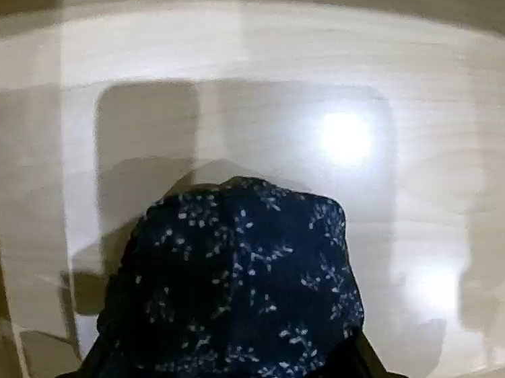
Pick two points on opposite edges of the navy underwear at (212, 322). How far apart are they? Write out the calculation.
True span ≈ 5.3 cm
Edge pixels: (127, 311), (345, 340)
Span in the image = sqrt((345 - 127)^2 + (340 - 311)^2) = 220 px
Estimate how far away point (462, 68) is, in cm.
10.5
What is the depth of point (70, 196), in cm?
10.7
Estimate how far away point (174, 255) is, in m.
0.093
